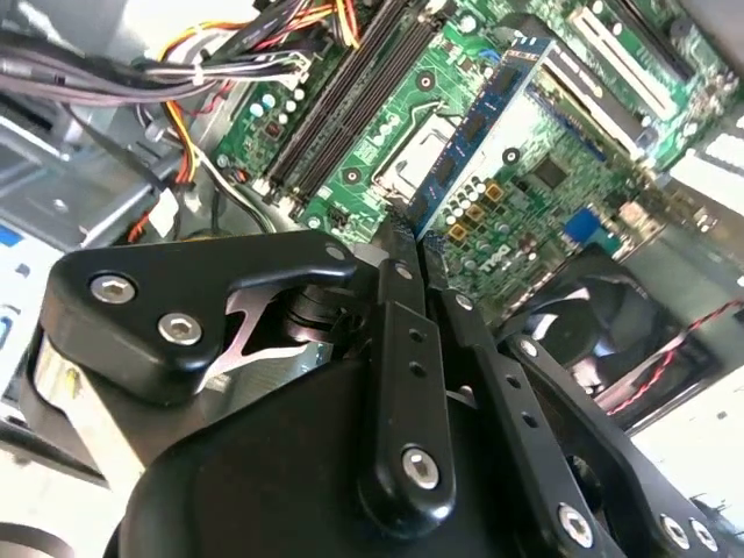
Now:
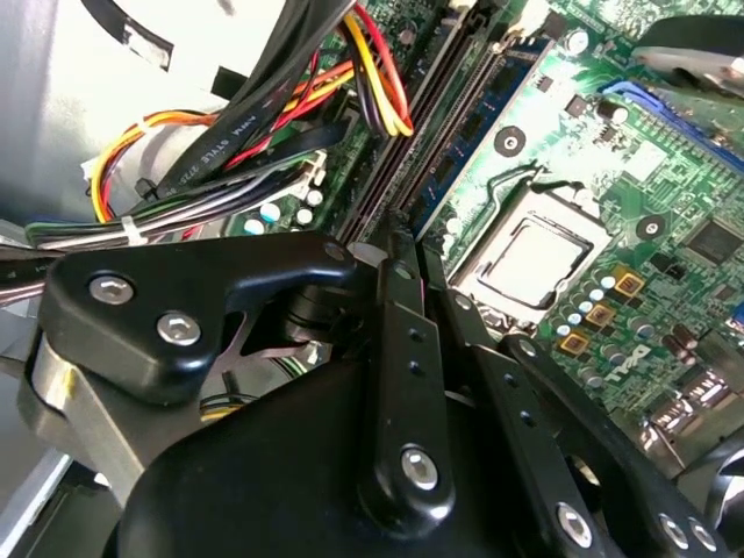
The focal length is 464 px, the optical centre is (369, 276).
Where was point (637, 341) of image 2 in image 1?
[501, 241]
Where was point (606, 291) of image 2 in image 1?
[479, 194]
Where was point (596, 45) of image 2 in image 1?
[480, 28]
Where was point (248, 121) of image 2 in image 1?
[272, 21]
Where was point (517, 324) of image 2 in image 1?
hidden
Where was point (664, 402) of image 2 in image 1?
[518, 293]
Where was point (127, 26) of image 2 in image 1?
out of view
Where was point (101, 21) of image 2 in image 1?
out of view
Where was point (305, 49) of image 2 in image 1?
out of view
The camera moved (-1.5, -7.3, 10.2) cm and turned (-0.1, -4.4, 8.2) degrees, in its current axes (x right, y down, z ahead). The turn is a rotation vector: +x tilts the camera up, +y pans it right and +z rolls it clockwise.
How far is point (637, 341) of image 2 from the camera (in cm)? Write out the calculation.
Same point in image 1: (501, 241)
Lens distortion: small
Without the rotation = (501, 241) rotated by (0.1, 4.4, -8.2) degrees = (534, 218)
Shift in y = 218 - 341 = -123 px
Pixels from centre = 218 - 276 = -58 px
Depth = (focal length * move down - pixels from centre * move ahead) / shift = (464 * (-7.3) - (-58) * 10.2) / (-123) = (-3387.2 - (-591.6)) / (-123) = -2795.6 / (-123) = 22.7 cm
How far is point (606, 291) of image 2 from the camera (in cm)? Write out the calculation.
Same point in image 1: (479, 194)
Lens distortion: small
Without the rotation = (479, 194) rotated by (0.1, 4.4, -8.2) degrees = (504, 174)
Shift in y = 174 - 291 = -117 px
Pixels from centre = 174 - 276 = -102 px
Depth = (focal length * move down - pixels from centre * move ahead) / shift = (464 * (-7.3) - (-102) * 10.2) / (-117) = (-3387.2 - (-1040.4)) / (-117) = -2346.8 / (-117) = 20.1 cm
